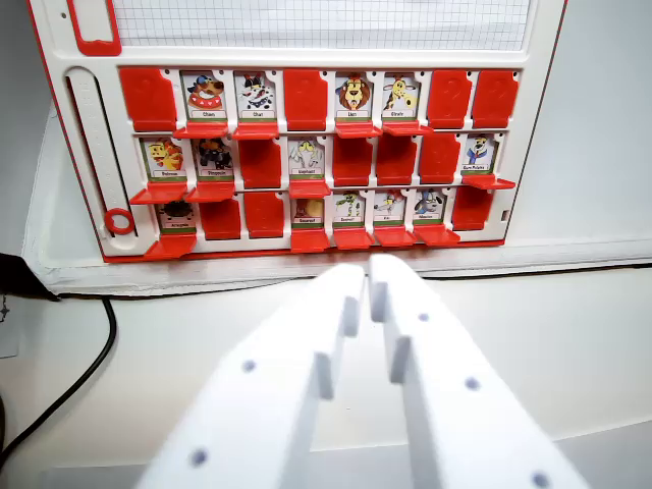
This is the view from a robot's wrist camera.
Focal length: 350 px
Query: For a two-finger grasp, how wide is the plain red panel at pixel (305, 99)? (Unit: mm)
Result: I'd say 28 mm.
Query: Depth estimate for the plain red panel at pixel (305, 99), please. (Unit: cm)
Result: Approximately 22.8 cm.
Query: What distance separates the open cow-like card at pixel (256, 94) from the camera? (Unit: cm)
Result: Roughly 22.9 cm from the viewpoint.
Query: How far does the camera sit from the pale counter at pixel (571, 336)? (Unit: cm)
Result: 28.7 cm.
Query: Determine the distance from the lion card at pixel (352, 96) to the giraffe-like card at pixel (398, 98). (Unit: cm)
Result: My estimate is 3.1 cm.
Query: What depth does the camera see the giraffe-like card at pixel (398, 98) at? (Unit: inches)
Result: Somewhere near 9.4 in.
